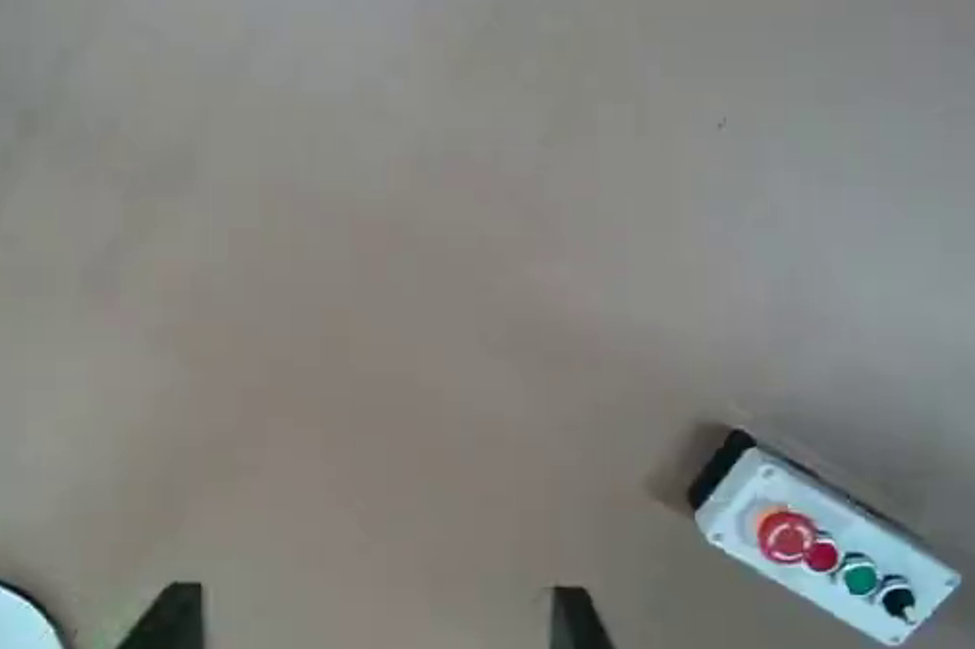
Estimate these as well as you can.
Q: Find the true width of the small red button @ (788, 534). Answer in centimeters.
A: Around 3.7 centimeters across.
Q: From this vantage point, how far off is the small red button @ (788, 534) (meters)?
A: Estimated at 0.504 meters.
